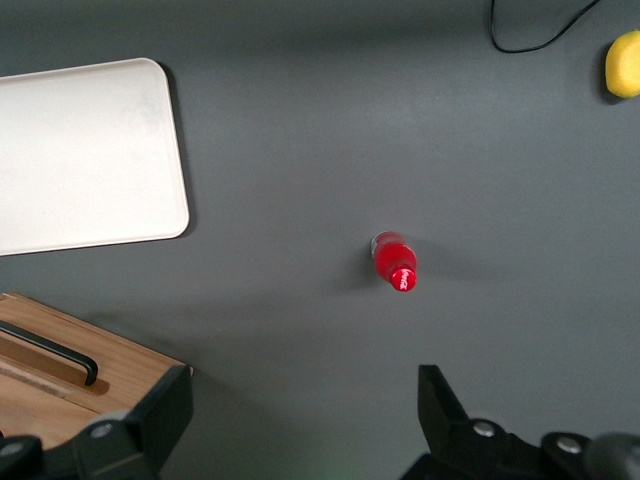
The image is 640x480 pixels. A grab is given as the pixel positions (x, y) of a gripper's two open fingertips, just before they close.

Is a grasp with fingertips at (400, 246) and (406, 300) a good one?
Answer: Yes

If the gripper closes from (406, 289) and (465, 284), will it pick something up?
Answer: No

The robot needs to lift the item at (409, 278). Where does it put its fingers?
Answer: [[379, 280], [417, 257]]

